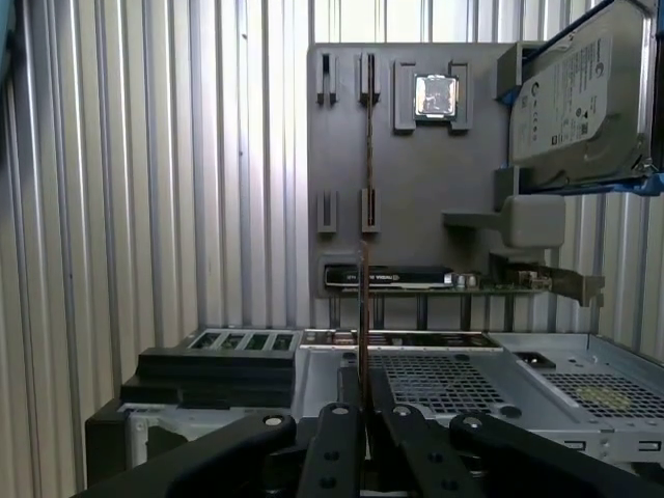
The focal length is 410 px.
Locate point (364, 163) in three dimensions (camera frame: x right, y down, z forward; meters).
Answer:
(0.027, -0.076, 0.346)

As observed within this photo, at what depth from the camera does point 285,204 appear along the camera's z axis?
356 millimetres

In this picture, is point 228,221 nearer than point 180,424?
No

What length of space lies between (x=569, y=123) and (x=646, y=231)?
0.174m

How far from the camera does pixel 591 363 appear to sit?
12.83 inches

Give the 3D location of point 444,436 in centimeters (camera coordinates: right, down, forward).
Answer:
(3.0, 4.9, 10.8)

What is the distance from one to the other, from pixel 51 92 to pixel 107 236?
129mm

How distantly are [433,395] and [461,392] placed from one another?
0.018m

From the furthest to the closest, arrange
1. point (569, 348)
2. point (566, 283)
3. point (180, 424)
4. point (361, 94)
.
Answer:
point (569, 348) > point (361, 94) > point (566, 283) > point (180, 424)

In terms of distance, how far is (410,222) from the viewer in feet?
1.151

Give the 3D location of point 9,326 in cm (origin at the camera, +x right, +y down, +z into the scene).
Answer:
(-29.0, 6.5, 36.3)

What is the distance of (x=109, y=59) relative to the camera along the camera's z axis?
0.344 metres

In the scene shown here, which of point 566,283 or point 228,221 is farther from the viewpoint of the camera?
point 228,221

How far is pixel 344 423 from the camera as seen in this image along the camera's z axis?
0.349ft

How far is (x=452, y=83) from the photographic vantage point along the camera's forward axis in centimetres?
33.1

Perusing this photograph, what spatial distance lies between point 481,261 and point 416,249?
0.193 ft

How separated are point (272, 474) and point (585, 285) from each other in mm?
216

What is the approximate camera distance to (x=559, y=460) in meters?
0.089

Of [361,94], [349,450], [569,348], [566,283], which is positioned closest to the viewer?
[349,450]

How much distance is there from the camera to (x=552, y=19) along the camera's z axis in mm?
345

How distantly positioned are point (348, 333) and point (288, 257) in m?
0.083

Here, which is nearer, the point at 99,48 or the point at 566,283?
the point at 566,283

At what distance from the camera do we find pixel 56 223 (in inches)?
13.99
